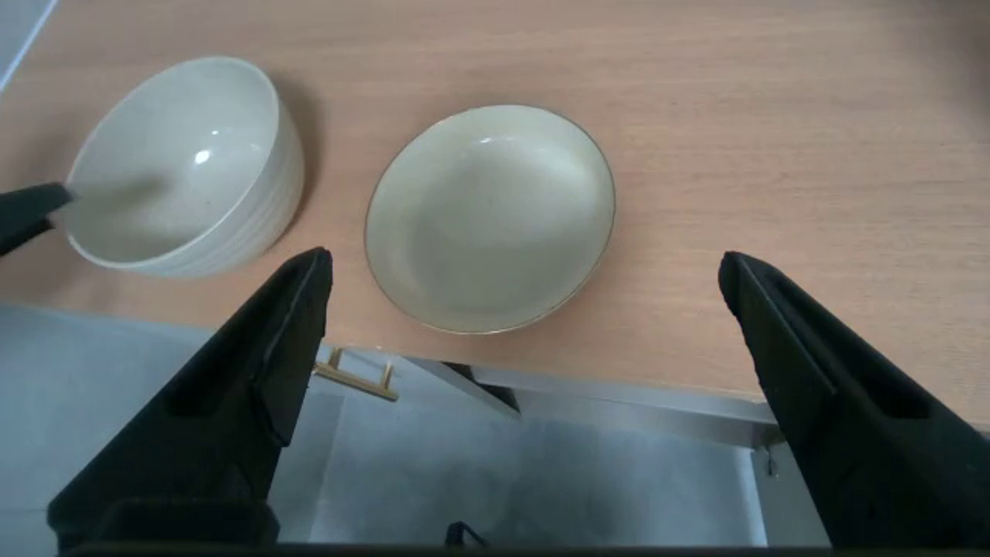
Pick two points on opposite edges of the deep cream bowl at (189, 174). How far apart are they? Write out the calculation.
Real size ≈ 15.0 cm
Opposite edges: (67, 236), (292, 123)
Size in pixels = √((292 − 67)² + (236 − 123)²) = 252 px
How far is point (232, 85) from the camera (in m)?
0.35
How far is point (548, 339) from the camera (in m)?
0.27
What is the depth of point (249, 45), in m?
0.47
